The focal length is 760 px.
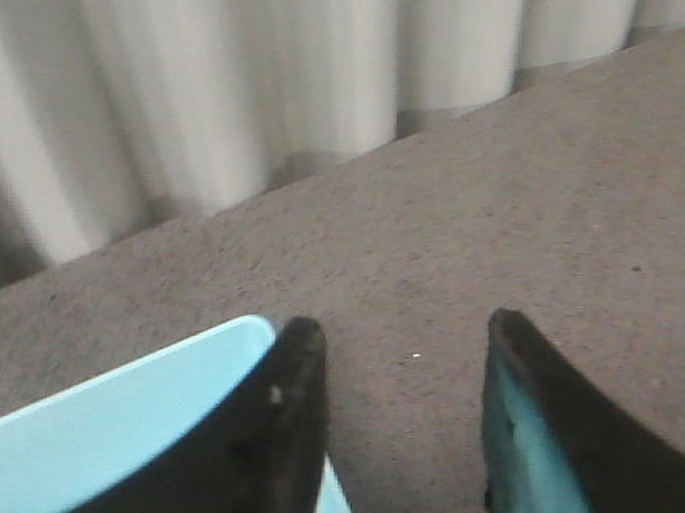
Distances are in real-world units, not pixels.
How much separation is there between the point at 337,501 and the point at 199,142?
26.6 cm

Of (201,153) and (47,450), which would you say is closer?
(47,450)

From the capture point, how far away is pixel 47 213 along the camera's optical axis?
0.522 m

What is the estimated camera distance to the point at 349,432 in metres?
0.469

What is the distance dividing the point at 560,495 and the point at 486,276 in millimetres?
468

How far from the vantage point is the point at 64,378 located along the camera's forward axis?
1.639 feet

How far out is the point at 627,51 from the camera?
66.9 cm

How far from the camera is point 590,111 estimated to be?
24.59 inches

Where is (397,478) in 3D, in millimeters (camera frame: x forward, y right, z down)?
(451, 32, 127)

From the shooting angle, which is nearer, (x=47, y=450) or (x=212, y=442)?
(x=212, y=442)

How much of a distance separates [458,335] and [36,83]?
11.88 inches

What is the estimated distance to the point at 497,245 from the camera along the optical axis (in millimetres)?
545

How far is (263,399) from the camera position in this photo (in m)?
0.087

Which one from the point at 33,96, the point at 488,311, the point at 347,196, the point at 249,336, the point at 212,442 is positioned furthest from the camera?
the point at 347,196

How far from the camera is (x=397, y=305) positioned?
520 mm

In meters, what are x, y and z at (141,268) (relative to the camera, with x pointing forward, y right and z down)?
(0.548, -0.140, 0.008)

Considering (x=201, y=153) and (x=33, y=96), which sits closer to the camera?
(x=33, y=96)

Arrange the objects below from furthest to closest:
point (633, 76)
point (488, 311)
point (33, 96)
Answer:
point (633, 76) → point (488, 311) → point (33, 96)

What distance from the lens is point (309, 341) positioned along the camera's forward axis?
0.339 ft

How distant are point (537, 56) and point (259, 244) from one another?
0.275 m

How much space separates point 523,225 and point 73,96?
1.043 feet

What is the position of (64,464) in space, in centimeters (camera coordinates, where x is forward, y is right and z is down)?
(41.9, -14.2, 10.6)

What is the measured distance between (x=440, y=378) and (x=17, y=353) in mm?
269
